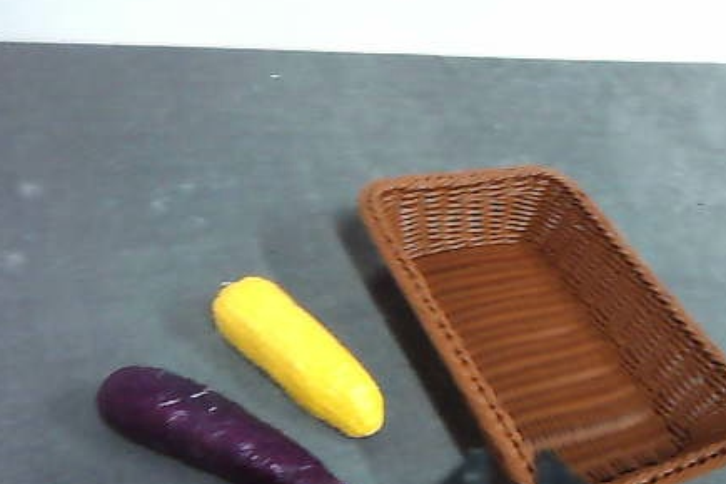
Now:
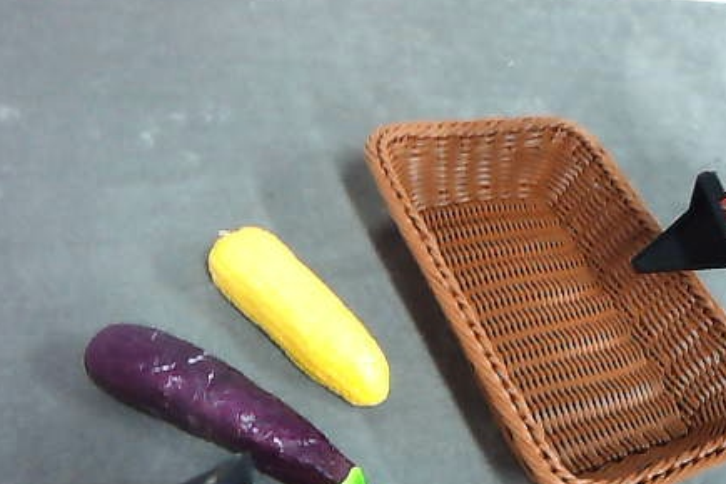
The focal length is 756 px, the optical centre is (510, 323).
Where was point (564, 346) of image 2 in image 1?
[554, 375]
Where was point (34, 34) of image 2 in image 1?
[55, 120]
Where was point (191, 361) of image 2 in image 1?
[194, 395]
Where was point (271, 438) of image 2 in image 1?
[269, 464]
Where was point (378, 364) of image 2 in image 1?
[372, 396]
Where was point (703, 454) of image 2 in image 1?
[686, 464]
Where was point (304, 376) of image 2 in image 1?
[303, 412]
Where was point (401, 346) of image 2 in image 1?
[396, 382]
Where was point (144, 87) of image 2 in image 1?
[155, 162]
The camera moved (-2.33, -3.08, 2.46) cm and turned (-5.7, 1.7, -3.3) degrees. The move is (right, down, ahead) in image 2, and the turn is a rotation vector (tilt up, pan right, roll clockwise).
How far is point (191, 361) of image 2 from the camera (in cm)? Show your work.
In image 1: (194, 395)
Lens distortion: small
Corrected for the turn = (194, 395) rotated by (5.7, -1.7, 3.3) degrees = (167, 301)
Disparity in y = 301 − 361 = -60 px
Pixels from centre = 301 − 323 = -22 px
Depth = (focal length × move down − pixels from centre × move ahead) / disparity = (756 × (-3.08) − (-22) × 2.46) / (-60) = (-2328.48 − (-54.12)) / (-60) = -2274.36 / (-60) = 37.9 cm
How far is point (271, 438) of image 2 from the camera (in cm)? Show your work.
In image 1: (269, 464)
Lens distortion: small
Corrected for the turn = (269, 464) rotated by (5.7, -1.7, 3.3) degrees = (242, 374)
Disparity in y = 374 − 438 = -64 px
Pixels from centre = 374 − 323 = 51 px
Depth = (focal length × move down − pixels from centre × move ahead) / disparity = (756 × (-3.08) − 51 × 2.46) / (-64) = (-2328.48 − 125.46) / (-64) = -2453.94 / (-64) = 38.3 cm
